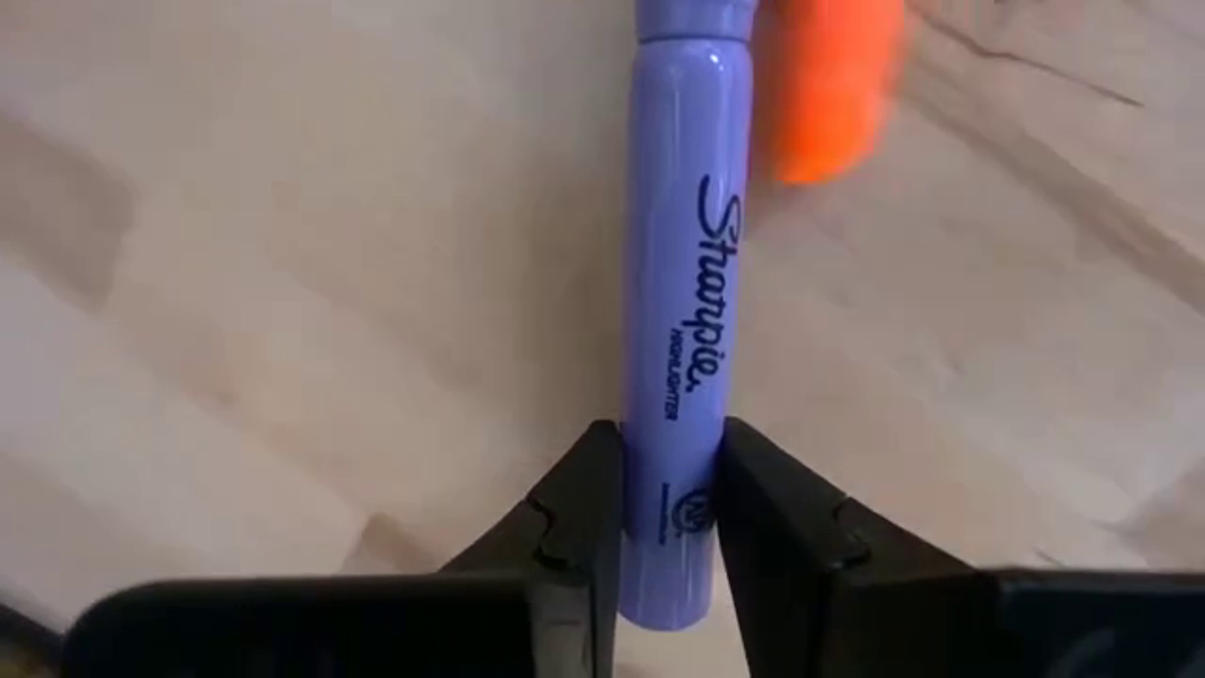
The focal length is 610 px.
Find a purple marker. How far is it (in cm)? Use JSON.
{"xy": [691, 74], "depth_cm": 7.8}
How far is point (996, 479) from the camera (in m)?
0.116
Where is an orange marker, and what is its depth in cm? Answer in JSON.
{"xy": [838, 34], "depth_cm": 8.8}
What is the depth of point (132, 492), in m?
0.152
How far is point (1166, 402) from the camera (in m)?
0.107
